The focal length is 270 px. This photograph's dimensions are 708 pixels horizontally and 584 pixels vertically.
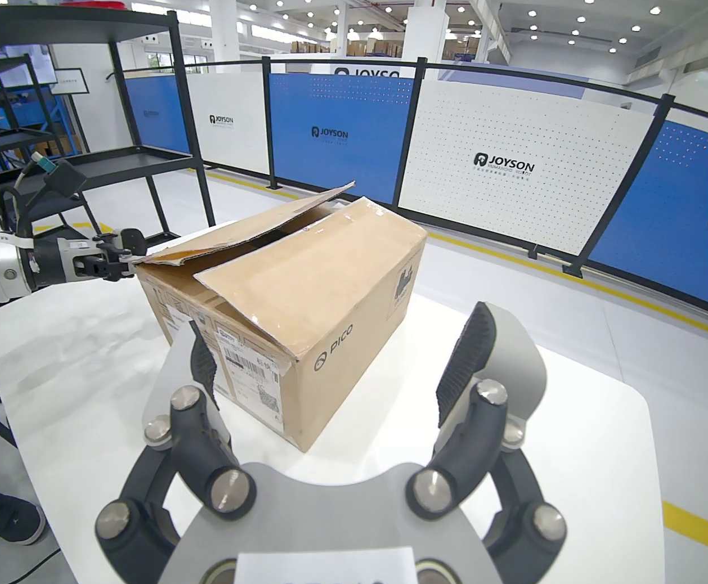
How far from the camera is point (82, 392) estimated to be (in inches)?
13.18

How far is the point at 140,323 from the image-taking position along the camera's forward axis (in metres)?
0.441

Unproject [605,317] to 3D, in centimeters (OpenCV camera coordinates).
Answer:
(143.0, 14.9, 151.2)

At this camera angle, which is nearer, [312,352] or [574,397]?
[312,352]

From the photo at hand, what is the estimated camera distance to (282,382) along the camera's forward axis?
0.240 meters

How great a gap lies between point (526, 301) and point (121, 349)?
177.6 centimetres

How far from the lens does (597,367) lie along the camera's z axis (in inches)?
47.89

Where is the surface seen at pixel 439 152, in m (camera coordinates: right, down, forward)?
(0.676, -1.093, 2.149)

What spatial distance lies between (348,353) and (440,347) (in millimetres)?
210

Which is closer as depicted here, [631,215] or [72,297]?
[72,297]

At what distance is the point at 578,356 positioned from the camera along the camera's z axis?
1261mm

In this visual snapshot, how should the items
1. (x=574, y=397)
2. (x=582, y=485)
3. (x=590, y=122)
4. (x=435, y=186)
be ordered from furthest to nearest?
(x=435, y=186) > (x=590, y=122) > (x=574, y=397) > (x=582, y=485)

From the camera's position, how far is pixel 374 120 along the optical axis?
2.201m

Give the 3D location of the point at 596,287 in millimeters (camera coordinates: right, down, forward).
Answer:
(1601, -23, 1758)

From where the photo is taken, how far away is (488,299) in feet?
5.070

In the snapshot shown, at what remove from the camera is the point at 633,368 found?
1.221 m

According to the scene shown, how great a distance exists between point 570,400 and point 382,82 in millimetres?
2405

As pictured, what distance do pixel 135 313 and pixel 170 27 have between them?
28.68 inches

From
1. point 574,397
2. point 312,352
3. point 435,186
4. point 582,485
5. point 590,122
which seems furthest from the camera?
point 435,186

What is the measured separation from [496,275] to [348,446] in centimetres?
173.8

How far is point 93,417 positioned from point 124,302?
0.234 m

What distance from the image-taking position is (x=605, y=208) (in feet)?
5.828

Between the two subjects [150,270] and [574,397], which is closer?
[150,270]
